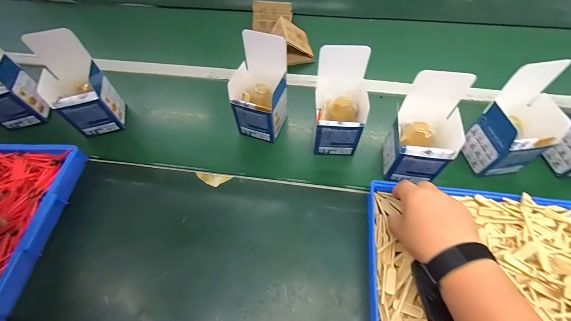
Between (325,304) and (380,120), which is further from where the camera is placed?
(380,120)

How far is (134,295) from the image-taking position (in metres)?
0.401

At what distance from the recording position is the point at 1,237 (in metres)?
0.379

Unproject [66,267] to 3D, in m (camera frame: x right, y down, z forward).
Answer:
(-0.345, 0.168, 0.410)

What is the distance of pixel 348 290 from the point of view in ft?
1.275

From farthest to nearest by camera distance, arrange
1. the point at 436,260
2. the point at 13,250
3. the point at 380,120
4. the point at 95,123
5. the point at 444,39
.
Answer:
1. the point at 444,39
2. the point at 380,120
3. the point at 95,123
4. the point at 13,250
5. the point at 436,260

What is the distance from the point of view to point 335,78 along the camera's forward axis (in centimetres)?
45.5

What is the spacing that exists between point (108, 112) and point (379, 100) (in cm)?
57.3

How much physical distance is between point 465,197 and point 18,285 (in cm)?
70.2

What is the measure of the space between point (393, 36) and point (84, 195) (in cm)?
84.7

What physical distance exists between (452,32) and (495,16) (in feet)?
0.386

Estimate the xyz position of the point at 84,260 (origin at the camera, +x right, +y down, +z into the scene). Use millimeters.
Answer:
(-321, 159, 416)

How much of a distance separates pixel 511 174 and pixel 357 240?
326mm

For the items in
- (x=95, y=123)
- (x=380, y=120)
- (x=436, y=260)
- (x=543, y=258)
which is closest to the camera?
(x=436, y=260)

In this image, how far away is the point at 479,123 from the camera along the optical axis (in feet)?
1.515

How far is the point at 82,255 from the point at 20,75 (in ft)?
1.390

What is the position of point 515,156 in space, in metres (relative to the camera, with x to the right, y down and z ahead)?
(0.381, -0.006, 0.432)

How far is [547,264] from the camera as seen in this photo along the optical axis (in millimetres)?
344

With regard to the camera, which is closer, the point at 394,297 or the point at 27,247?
the point at 394,297

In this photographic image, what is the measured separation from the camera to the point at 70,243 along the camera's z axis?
42.4 cm

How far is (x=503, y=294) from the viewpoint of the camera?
0.824ft

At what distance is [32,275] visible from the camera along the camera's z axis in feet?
1.305
